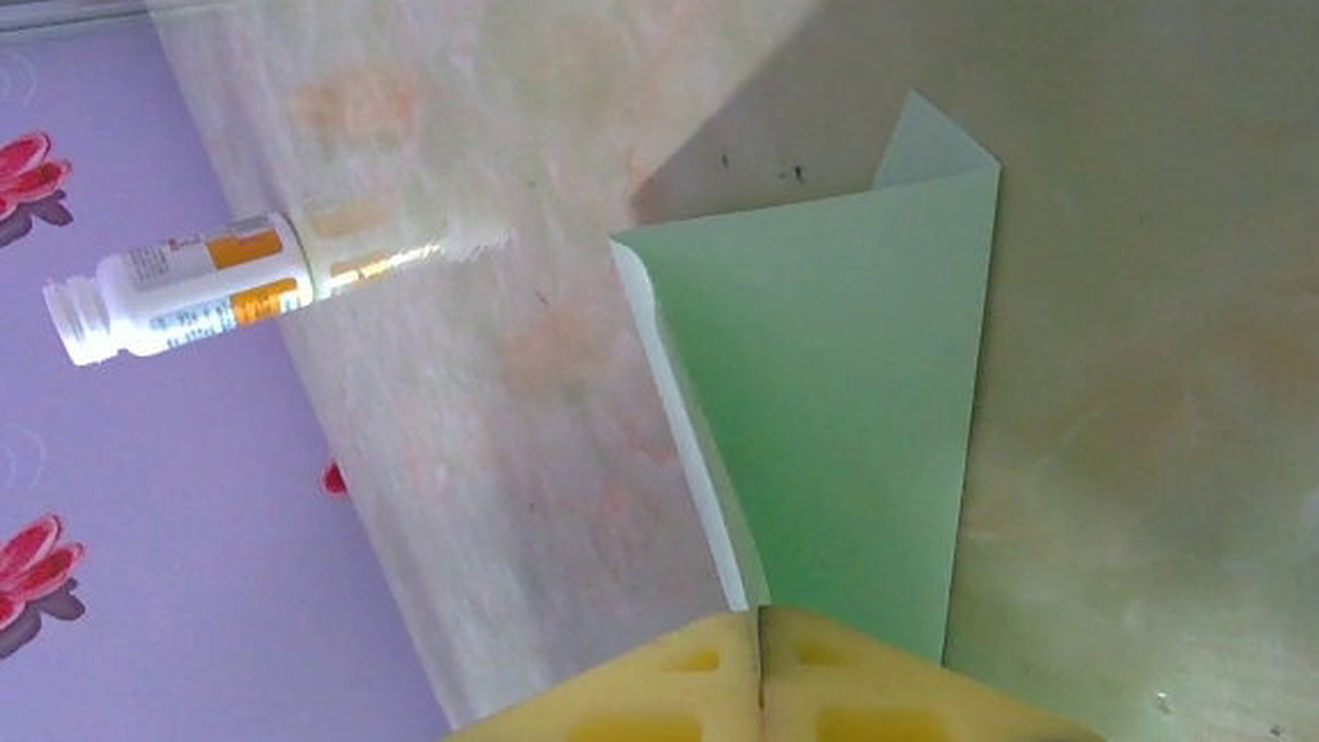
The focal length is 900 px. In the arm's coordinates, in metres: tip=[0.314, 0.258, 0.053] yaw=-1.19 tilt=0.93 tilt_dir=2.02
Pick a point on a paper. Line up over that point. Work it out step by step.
Paper: pixel (810, 334)
Going straight down, the gripper lands at: (1007, 495)
Error right in the image ≈ -0.020 m
Error up in the image ≈ 0.020 m
Image right, in the arm's axes = (cos(yaw), sin(yaw)) = (cos(-1.19), sin(-1.19)) = (0.372, -0.928)
Image up, in the arm's axes = (-sin(yaw), cos(yaw)) = (0.928, 0.372)
Move = error right × image right + error up × image up = -0.020 × (0.372, -0.928) + 0.020 × (0.928, 0.372) = (0.011, 0.026) m
New position = tip + move = (0.314, 0.258) + (0.011, 0.026) = (0.325, 0.284) m
Length of the move = √(0.011² + 0.026²) = 0.028 m
Lined up already (within 0.02 m)? 0.028 ≥ 0.02, so no
